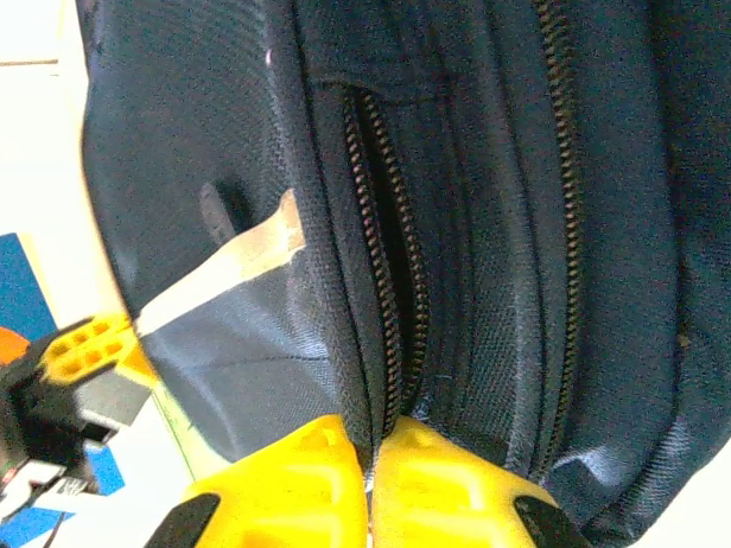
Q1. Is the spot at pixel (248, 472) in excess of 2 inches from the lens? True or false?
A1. true

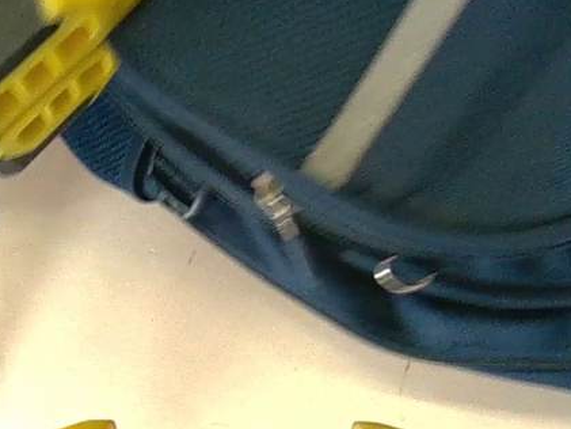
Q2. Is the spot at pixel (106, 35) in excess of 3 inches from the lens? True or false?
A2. true

